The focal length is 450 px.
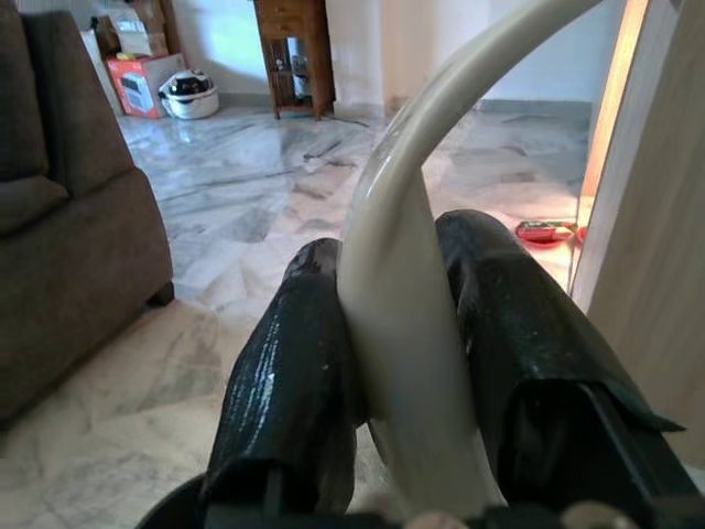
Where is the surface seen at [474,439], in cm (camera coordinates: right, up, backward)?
(2.0, -3.1, -7.5)

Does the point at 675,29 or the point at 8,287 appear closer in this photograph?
the point at 675,29

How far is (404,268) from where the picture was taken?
6.8cm

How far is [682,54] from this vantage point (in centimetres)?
54.2

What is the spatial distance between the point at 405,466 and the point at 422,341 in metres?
0.02

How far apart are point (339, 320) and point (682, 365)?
90.5cm

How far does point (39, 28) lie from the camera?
89.7 cm

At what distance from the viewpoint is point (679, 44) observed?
0.54 metres

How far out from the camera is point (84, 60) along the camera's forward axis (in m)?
0.96

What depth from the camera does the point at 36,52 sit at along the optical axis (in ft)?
2.94

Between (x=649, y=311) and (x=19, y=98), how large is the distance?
121.2 centimetres

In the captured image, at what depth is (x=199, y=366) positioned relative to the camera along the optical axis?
114.1 cm

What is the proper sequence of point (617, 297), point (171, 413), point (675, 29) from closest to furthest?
point (675, 29)
point (617, 297)
point (171, 413)

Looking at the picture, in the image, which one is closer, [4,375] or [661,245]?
[661,245]

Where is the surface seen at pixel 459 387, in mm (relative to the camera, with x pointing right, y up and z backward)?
(17, -21, -73)

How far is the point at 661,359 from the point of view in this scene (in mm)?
767

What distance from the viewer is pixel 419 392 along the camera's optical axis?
0.07 meters

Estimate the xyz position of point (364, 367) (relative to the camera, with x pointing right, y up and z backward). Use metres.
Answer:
(0.002, -0.018, -0.072)

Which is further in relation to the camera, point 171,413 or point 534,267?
point 171,413

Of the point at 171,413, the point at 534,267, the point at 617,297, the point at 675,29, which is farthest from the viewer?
the point at 171,413

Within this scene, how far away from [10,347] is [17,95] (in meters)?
0.50

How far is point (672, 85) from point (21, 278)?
1146 millimetres

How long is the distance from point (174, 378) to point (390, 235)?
3.880 feet
